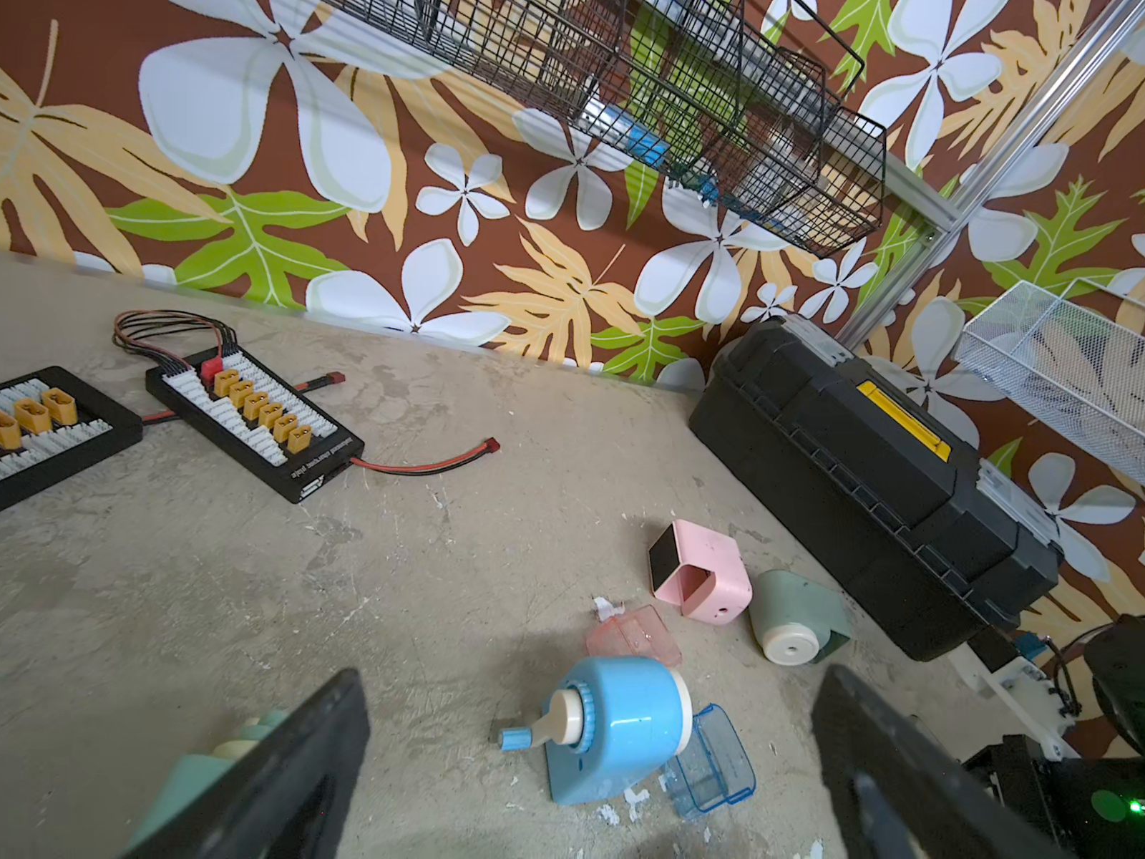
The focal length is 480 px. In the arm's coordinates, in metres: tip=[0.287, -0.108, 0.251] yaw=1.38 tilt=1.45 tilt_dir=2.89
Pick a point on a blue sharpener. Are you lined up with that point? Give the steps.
Blue sharpener: at (615, 724)
Spot straight below the gripper: below the image
Offset right in the image: about 0.089 m
Offset up in the image: about 0.077 m
Image right, in the arm's axes = (cos(yaw), sin(yaw)) = (cos(1.38), sin(1.38)) = (0.190, 0.982)
Image up, in the arm's axes = (-sin(yaw), cos(yaw)) = (-0.982, 0.190)
Move = offset right * image right + offset up * image up = 0.089 * (0.190, 0.982) + 0.077 * (-0.982, 0.190) = (-0.059, 0.102) m
Target = tip + move = (0.287, -0.108) + (-0.059, 0.102) = (0.228, -0.006) m
Length of the move = sqrt((-0.059)^2 + 0.102^2) = 0.118 m
Lined up (within 0.02 m)? 0.118 >= 0.02, so no
